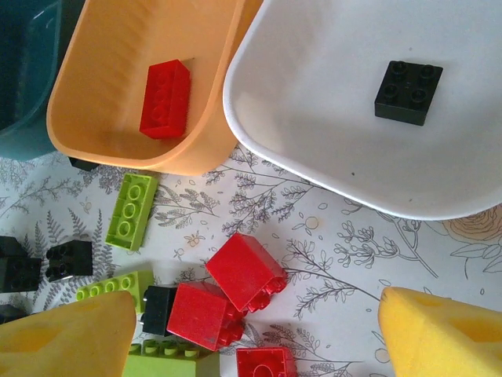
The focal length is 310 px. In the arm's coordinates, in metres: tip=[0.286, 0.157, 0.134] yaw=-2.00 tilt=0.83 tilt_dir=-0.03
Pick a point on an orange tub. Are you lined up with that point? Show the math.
Orange tub: pixel (122, 37)
Where the gripper would land if lowered vertically: (326, 293)
Gap right in the image ~ -0.169 m
Gap up in the image ~ 0.237 m
Image right, in the arm's axes = (cos(yaw), sin(yaw)) = (cos(-2.00), sin(-2.00)) = (-0.416, -0.909)
Image up, in the arm's axes = (-sin(yaw), cos(yaw)) = (0.909, -0.416)
Move = gap right * image right + gap up * image up = -0.169 * (-0.416, -0.909) + 0.237 * (0.909, -0.416) = (0.286, 0.055) m
Goal = tip + move = (0.286, 0.157) + (0.286, 0.055) = (0.572, 0.212) m
Length of the move = sqrt(0.286**2 + 0.055**2) = 0.291 m
Lined up (within 0.02 m)? 0.291 >= 0.02, so no
